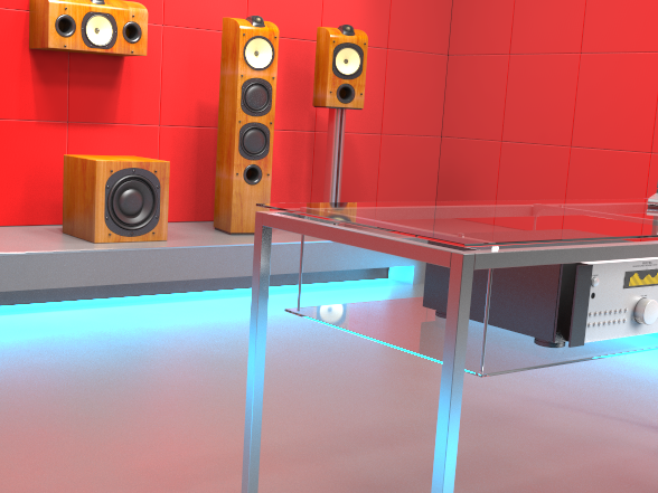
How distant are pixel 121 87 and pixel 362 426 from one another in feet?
8.89

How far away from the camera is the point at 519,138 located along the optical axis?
5.80 metres

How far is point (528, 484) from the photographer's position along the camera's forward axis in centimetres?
244

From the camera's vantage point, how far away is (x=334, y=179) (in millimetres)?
5172

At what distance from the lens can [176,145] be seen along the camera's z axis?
5.13 metres

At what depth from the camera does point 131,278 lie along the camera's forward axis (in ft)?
13.8

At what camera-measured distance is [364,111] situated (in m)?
5.88

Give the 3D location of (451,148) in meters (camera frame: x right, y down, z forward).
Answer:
(0.76, -0.61, 6.23)

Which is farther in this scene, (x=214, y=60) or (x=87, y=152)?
(x=214, y=60)

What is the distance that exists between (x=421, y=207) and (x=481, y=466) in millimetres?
844

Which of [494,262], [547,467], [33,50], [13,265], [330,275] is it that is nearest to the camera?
[494,262]

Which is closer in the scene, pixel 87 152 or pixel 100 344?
pixel 100 344

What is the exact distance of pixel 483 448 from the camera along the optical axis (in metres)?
2.68

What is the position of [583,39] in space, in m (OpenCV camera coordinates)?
(1.36, -1.11, 5.44)

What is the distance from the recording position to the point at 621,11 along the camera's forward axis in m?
5.25

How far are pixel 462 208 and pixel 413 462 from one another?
79 cm

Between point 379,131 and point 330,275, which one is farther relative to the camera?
point 379,131

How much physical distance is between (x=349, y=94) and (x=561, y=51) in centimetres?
128

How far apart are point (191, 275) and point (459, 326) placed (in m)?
2.99

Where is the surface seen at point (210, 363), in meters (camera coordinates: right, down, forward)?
(-0.40, 0.40, 3.36)

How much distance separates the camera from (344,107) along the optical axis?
509 cm

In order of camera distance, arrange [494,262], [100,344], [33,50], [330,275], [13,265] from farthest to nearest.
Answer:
[330,275] → [33,50] → [13,265] → [100,344] → [494,262]

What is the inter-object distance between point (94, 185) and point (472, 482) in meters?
2.41
